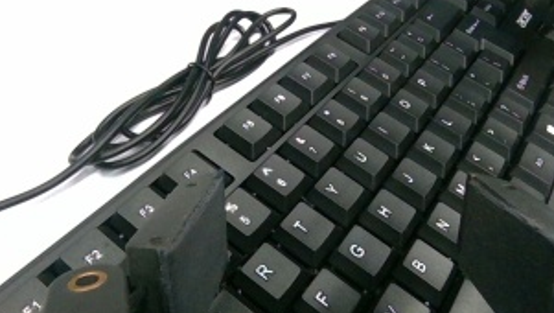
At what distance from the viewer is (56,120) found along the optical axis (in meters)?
0.17

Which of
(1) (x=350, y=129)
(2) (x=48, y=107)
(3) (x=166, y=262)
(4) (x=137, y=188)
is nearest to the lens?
(3) (x=166, y=262)

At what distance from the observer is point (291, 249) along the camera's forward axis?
0.13 metres

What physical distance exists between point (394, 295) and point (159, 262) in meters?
0.08

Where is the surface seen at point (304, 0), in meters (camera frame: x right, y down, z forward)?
(0.017, -0.095, 0.248)

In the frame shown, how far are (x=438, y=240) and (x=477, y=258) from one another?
0.05 meters

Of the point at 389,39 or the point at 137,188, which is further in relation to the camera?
the point at 389,39

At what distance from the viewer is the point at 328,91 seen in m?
0.17

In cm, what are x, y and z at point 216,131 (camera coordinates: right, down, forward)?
(-2.2, -0.9, 15.3)

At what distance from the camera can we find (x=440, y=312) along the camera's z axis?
0.393 feet

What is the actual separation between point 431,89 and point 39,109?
170mm

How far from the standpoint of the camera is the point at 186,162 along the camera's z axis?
13.8cm

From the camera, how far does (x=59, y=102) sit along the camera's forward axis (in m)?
0.18

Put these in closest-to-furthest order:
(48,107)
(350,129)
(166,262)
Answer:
(166,262), (350,129), (48,107)

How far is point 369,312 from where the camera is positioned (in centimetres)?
11.6

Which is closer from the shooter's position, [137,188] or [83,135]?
[137,188]

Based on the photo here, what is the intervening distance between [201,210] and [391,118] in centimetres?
10.6

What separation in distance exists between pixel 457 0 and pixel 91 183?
8.46 inches

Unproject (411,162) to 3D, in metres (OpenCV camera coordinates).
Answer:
(0.052, 0.002, 0.149)

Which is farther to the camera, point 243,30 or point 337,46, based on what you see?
point 243,30

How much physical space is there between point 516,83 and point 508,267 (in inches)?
5.76

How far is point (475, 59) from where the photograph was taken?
0.659ft

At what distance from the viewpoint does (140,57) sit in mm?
203
